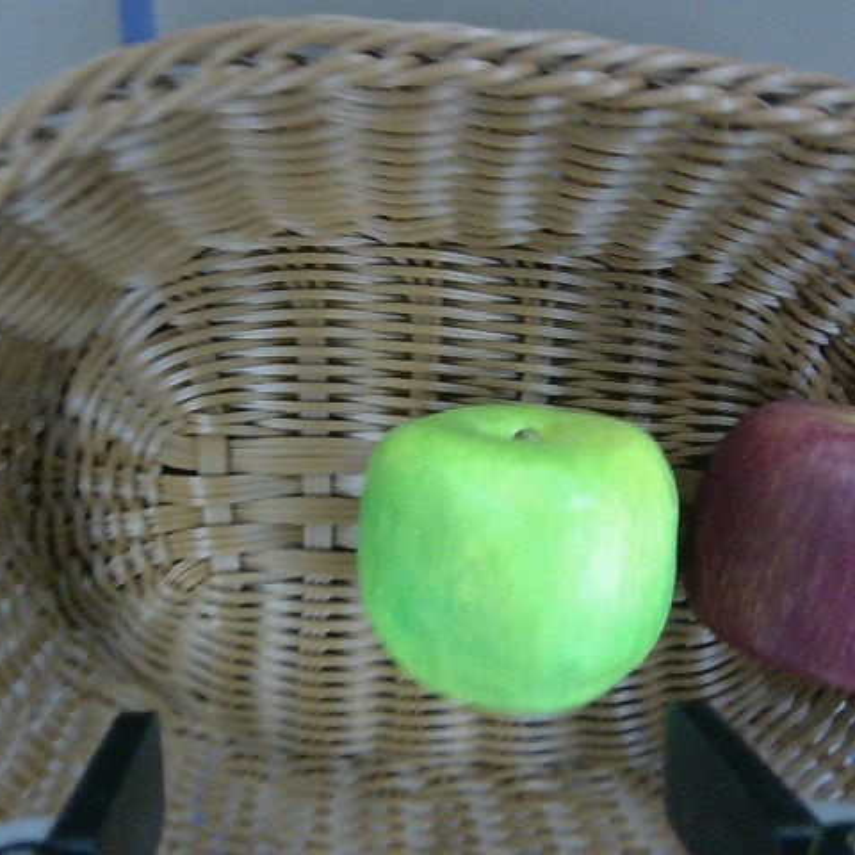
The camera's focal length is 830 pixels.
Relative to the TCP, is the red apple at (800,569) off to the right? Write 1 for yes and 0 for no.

1

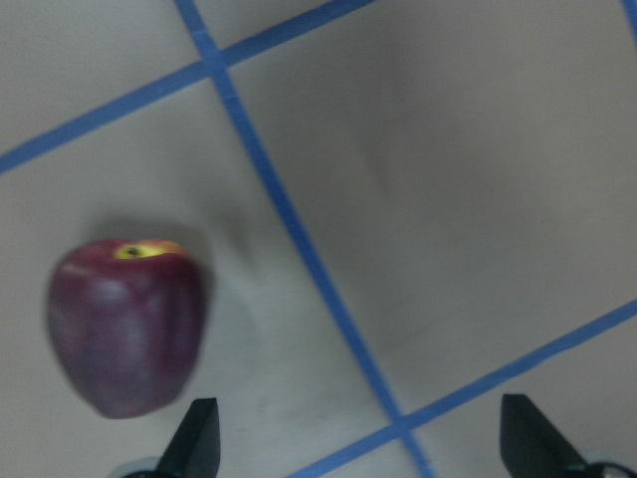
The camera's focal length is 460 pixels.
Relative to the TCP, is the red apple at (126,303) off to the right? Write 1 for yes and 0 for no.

0

